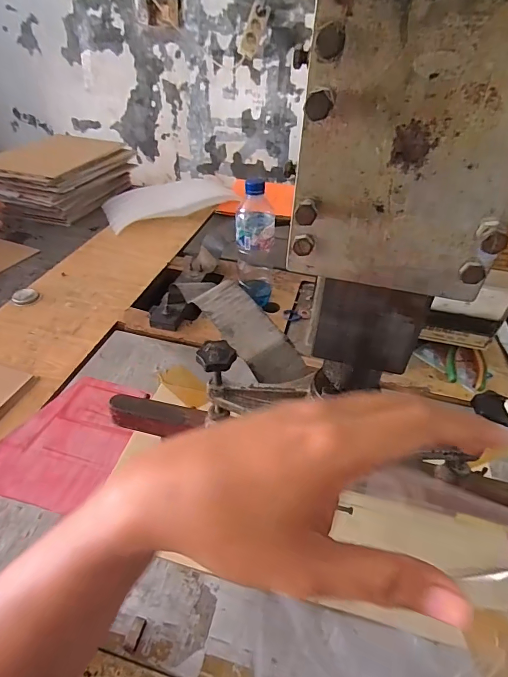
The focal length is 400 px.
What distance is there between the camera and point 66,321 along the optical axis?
2.273ft

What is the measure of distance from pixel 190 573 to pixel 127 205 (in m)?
0.977

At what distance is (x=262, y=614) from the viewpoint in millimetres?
369

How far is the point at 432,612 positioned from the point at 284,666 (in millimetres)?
268

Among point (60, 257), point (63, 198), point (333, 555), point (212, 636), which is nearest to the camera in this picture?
point (333, 555)

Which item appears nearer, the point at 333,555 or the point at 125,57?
the point at 333,555

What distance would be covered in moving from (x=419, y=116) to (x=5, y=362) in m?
0.626

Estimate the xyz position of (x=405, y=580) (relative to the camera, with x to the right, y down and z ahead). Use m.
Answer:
(0.059, 0.095, 0.156)

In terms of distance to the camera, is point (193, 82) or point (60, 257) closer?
point (60, 257)

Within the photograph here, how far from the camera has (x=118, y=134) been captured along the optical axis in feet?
5.974

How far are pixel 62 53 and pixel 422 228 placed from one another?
2013mm

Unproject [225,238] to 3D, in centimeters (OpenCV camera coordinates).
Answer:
(-5.6, -19.5, 77.0)

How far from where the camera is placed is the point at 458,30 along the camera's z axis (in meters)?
0.165

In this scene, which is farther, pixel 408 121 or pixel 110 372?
pixel 110 372

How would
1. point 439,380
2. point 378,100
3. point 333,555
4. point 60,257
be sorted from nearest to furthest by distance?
point 333,555
point 378,100
point 439,380
point 60,257

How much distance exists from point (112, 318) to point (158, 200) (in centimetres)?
58.0

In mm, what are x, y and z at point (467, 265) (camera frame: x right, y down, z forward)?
(119, -41, 223)

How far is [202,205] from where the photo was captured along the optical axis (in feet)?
3.536

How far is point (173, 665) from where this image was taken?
0.342 meters

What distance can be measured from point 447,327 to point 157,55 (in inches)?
62.62

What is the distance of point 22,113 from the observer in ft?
6.086

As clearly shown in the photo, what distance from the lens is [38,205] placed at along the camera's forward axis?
99.5 centimetres

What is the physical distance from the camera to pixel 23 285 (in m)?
0.789
